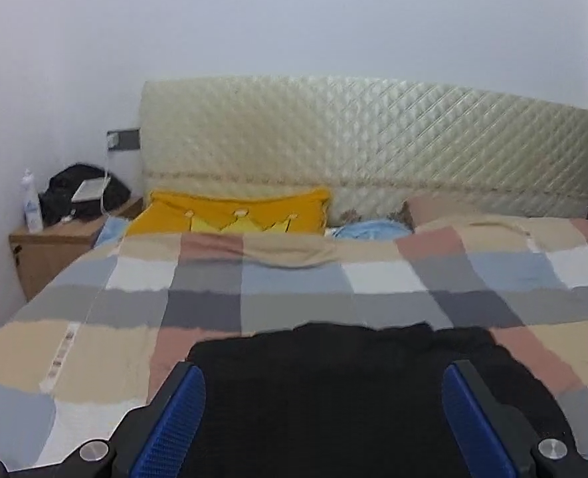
Q1. What's the length of the vector from the surface at [66, 137] to the surface at [452, 114]? Don't use digits.
A1. One hundred fifty-six centimetres

Q2. Is the surface at [66, 137] at less than 80 centimetres from the camera?
A2. No

Q3. What depth would a depth sensor at the camera report for the surface at [269, 342]? Don't use digits.
A3. Fifty-eight centimetres

Q4. How far away does the surface at [283, 440] sit from the point where this was shot? Don't use digits.
A4. Forty centimetres

Q5. What is the direct line distance between the surface at [4, 87] and the surface at [283, 440]? Don't use digits.
A5. One hundred fifty centimetres

